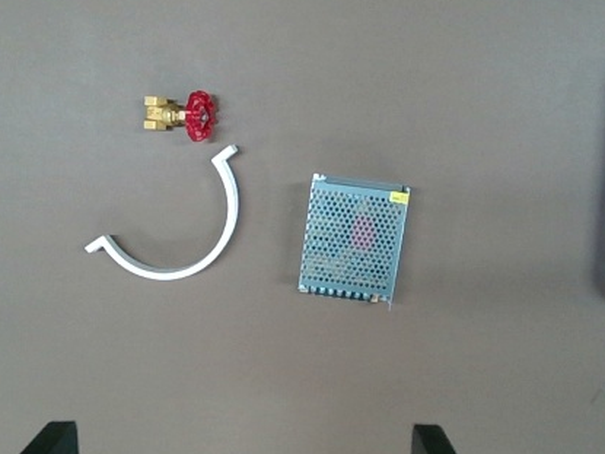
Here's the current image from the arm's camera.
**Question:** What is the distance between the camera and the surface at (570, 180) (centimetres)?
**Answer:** 60.6 centimetres from the camera.

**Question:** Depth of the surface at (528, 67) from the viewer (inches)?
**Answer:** 23.2 inches or so.

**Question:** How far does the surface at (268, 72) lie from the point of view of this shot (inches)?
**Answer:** 23.5 inches or so.

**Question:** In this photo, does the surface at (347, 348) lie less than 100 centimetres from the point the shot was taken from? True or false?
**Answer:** true

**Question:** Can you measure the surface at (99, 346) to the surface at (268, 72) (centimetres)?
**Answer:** Close to 36.8 centimetres.

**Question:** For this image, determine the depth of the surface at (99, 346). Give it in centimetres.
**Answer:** The surface at (99, 346) sits about 64.9 centimetres away.

